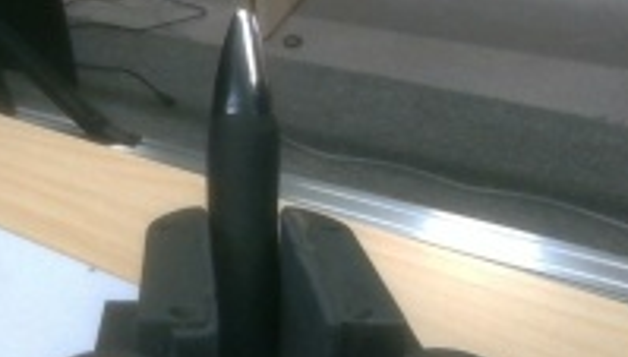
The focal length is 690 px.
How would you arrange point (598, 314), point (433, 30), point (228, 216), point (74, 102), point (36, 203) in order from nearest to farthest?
point (228, 216)
point (598, 314)
point (36, 203)
point (74, 102)
point (433, 30)

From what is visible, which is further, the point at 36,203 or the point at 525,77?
the point at 525,77

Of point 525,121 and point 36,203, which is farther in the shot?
point 525,121

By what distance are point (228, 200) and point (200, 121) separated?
4.762 ft

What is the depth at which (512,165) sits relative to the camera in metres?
1.43

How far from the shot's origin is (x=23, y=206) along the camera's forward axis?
37.5 cm

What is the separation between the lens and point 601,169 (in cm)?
143.0

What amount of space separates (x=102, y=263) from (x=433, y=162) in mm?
1141

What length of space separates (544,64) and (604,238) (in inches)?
20.75

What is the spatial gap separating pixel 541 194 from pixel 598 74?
0.43m

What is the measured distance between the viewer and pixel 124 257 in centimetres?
34.8

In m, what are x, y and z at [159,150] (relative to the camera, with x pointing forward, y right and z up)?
(1.429, -0.328, 0.061)

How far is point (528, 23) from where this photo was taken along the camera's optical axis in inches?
71.65

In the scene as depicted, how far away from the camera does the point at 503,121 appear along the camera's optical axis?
5.018 feet

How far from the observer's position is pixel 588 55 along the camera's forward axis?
1.72 meters

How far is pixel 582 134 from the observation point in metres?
1.51

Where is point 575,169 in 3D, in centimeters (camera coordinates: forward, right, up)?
(142.8, 48.8, 1.5)
